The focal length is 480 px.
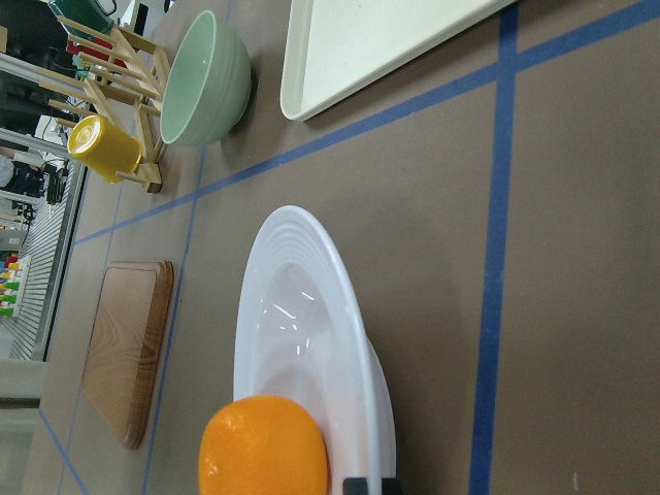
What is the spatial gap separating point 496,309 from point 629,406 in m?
0.061

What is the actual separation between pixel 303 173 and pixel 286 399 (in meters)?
0.179

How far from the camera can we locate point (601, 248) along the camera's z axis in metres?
0.178

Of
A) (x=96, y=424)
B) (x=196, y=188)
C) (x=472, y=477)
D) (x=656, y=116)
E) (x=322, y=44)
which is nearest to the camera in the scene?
(x=656, y=116)

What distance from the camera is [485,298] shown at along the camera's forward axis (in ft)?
0.692

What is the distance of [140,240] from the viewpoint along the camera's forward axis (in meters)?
0.696

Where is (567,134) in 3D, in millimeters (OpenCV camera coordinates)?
(99, -46, 198)

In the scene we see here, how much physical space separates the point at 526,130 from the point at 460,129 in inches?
1.52

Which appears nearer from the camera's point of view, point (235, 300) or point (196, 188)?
point (235, 300)

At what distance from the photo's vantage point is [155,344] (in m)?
0.537

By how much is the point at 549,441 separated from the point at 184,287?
419mm

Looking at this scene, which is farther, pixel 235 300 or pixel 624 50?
pixel 235 300

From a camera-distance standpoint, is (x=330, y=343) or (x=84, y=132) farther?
(x=84, y=132)

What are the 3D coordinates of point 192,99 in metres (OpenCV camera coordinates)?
(-0.152, -0.162, 0.525)

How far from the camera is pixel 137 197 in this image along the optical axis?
759 millimetres

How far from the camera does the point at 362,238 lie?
290mm

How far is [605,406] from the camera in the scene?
165 mm

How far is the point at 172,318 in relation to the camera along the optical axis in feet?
1.731

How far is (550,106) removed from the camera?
20.7 cm

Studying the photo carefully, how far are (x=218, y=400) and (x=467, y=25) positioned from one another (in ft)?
1.096

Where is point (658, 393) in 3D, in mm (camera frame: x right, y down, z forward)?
(107, 48, 154)

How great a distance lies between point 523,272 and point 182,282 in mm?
410

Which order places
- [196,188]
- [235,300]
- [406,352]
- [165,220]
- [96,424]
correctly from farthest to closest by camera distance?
[96,424] > [165,220] > [196,188] > [235,300] > [406,352]
